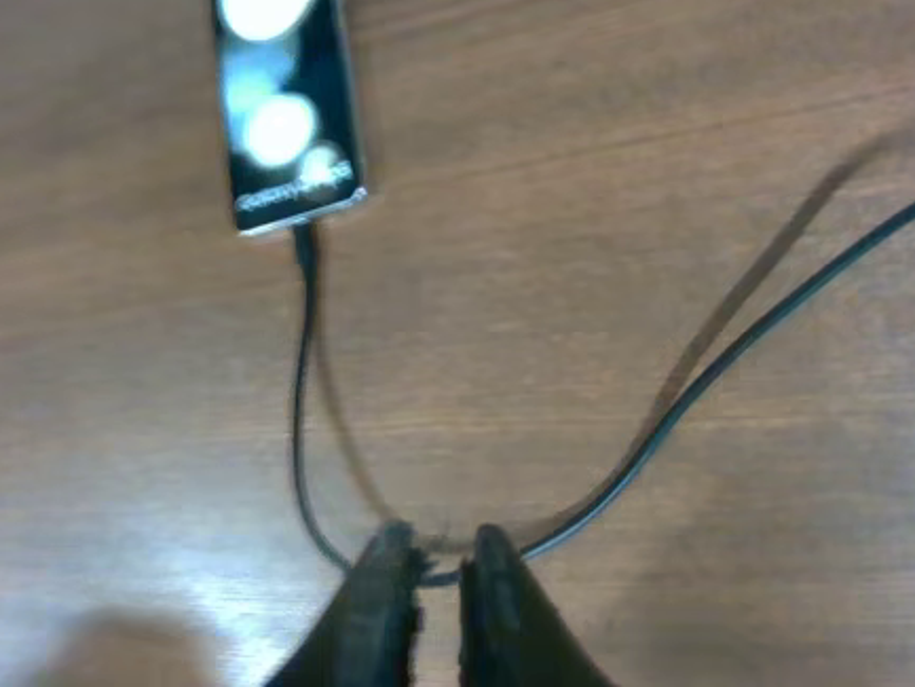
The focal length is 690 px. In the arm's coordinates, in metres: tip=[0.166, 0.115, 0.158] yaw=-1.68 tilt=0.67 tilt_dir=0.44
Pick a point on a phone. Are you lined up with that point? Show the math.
Phone: pixel (286, 75)
Going straight down, the gripper lands at: (624, 454)
Error right in the image ≈ -0.149 m
Error up in the image ≈ 0.168 m
Image right, in the arm's axes = (cos(yaw), sin(yaw)) = (cos(-1.68), sin(-1.68)) = (-0.109, -0.994)
Image up, in the arm's axes = (-sin(yaw), cos(yaw)) = (0.994, -0.109)
Move = error right × image right + error up × image up = -0.149 × (-0.109, -0.994) + 0.168 × (0.994, -0.109) = (0.183, 0.130) m
New position = tip + move = (0.166, 0.115) + (0.183, 0.130) = (0.349, 0.245) m
Distance to move = √(0.183² + 0.130²) = 0.224 m
Lined up (within 0.02 m)? 0.224 ≥ 0.02, so no
